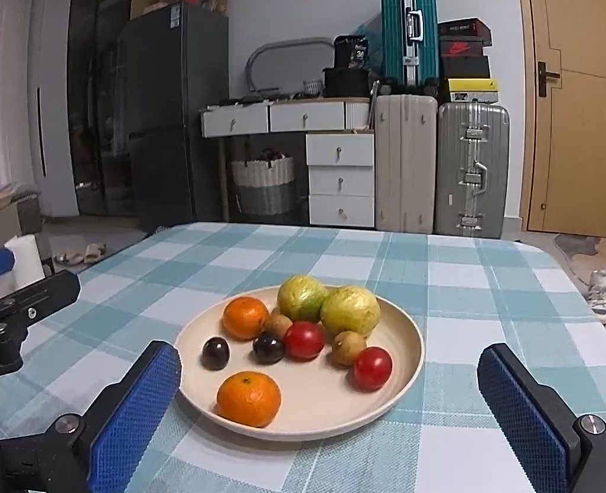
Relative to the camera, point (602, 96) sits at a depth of 1.51 metres.
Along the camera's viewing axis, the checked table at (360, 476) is 0.18 metres out.
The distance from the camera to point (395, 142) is 1.62 metres.
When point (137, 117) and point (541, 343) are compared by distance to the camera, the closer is point (541, 343).
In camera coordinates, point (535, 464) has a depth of 0.06 metres.
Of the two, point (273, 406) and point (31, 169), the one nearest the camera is point (273, 406).
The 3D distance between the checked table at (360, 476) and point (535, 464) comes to 0.14 metres.
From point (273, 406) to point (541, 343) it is 0.25 metres.
